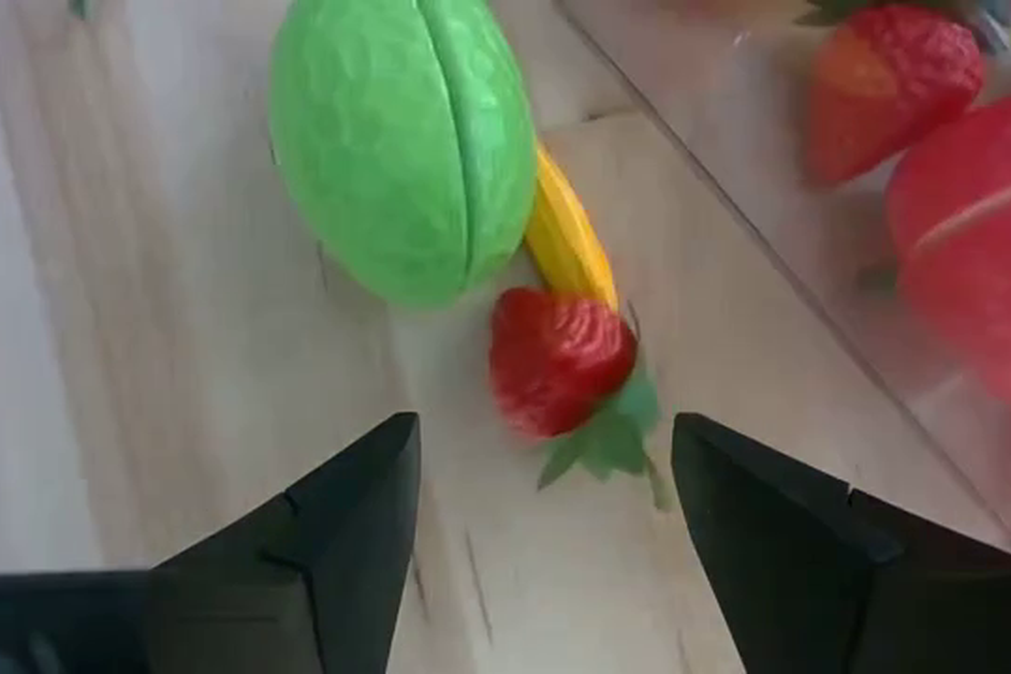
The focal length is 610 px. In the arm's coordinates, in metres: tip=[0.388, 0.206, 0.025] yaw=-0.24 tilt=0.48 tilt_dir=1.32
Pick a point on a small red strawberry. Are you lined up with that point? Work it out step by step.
Small red strawberry: pixel (560, 360)
Spot straight below the gripper: (559, 437)
Gap right in the picture ≈ 0.000 m
Gap up in the picture ≈ 0.014 m
Picture right, in the arm's axes = (cos(yaw), sin(yaw)) = (cos(-0.24), sin(-0.24)) = (0.971, -0.238)
Picture up, in the arm's axes = (-sin(yaw), cos(yaw)) = (0.238, 0.971)
Move = gap right × picture right + gap up × picture up = 0.000 × (0.971, -0.238) + 0.014 × (0.238, 0.971) = (0.003, 0.014) m
Target = tip + move = (0.388, 0.206) + (0.003, 0.014) = (0.391, 0.220) m
Length of the move = √(0.003² + 0.014²) = 0.014 m
Lined up (within 0.02 m)? 0.014 < 0.02, so yes
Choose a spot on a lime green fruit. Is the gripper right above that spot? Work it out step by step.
Lime green fruit: pixel (407, 145)
Spot straight below the gripper: (559, 437)
Gap right in the picture ≈ -0.027 m
Gap up in the picture ≈ 0.048 m
Picture right, in the arm's axes = (cos(yaw), sin(yaw)) = (cos(-0.24), sin(-0.24)) = (0.971, -0.238)
Picture up, in the arm's axes = (-sin(yaw), cos(yaw)) = (0.238, 0.971)
Move = gap right × picture right + gap up × picture up = -0.027 × (0.971, -0.238) + 0.048 × (0.238, 0.971) = (-0.015, 0.053) m
Target = tip + move = (0.388, 0.206) + (-0.015, 0.053) = (0.373, 0.259) m
Length of the move = √((-0.015)² + 0.053²) = 0.055 m
Lined up (within 0.02 m)? 0.055 ≥ 0.02, so no
